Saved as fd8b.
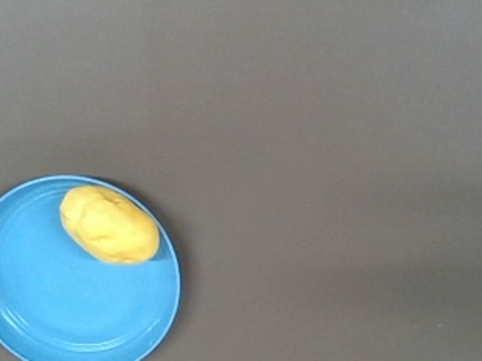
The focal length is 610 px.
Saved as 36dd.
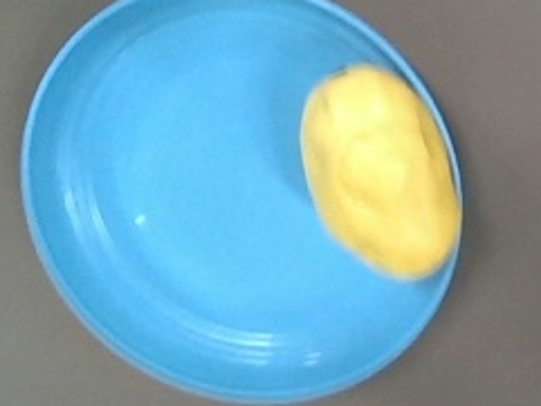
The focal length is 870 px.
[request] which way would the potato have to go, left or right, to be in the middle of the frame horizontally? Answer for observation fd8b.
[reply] right
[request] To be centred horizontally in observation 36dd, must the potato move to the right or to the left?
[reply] left
